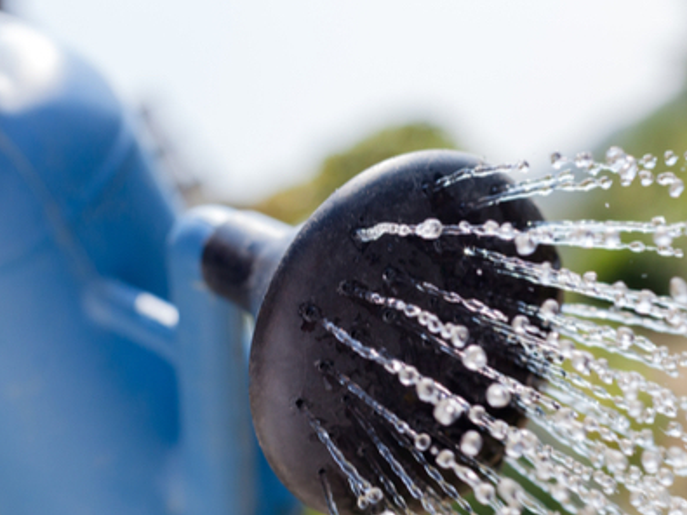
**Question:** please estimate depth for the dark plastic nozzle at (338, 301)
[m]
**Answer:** 0.260

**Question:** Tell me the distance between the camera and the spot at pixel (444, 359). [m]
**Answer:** 0.279

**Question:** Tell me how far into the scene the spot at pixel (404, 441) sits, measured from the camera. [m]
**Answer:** 0.274

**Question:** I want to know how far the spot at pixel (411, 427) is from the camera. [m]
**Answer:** 0.274

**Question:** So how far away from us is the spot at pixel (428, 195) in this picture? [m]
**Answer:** 0.267

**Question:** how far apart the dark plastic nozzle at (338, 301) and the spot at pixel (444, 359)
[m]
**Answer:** 0.034

